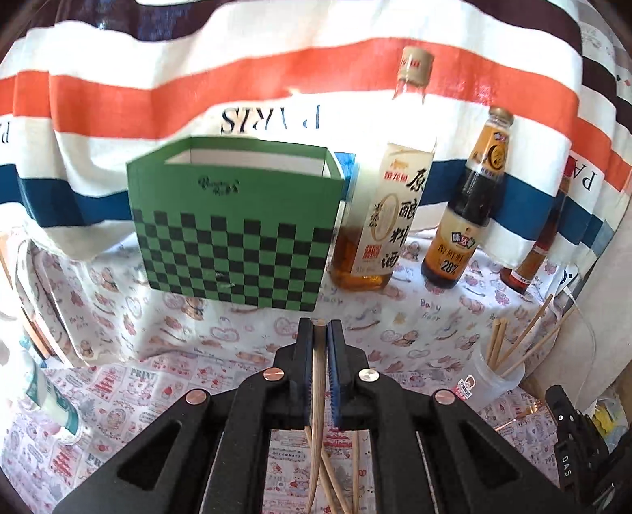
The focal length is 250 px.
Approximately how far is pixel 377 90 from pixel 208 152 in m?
0.208

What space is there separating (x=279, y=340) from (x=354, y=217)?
0.160m

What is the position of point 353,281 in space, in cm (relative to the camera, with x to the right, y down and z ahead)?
(4.0, 2.6, 26.7)

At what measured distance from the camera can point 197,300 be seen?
24.9 centimetres

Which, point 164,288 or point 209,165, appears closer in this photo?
point 209,165

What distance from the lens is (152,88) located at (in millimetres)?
187

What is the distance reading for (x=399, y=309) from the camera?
27.3 cm

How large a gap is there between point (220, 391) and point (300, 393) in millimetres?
280

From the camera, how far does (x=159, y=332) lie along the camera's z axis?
0.276m

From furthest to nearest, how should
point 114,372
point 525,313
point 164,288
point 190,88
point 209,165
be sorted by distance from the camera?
1. point 525,313
2. point 114,372
3. point 164,288
4. point 190,88
5. point 209,165

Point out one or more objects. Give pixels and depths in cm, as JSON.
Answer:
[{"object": "bottles", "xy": [383, 218], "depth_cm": 22.4}, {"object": "chopstick", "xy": [318, 397], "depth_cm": 11.6}, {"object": "green box", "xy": [237, 222], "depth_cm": 18.1}]

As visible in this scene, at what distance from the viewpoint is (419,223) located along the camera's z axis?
313 millimetres

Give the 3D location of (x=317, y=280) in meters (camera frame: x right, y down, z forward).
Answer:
(0.001, 0.020, 0.216)

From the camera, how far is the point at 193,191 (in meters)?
0.164

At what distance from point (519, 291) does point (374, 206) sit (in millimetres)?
344

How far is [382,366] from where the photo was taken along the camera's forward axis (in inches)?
13.16

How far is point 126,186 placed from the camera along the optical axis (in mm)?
222

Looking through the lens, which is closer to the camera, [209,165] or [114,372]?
[209,165]
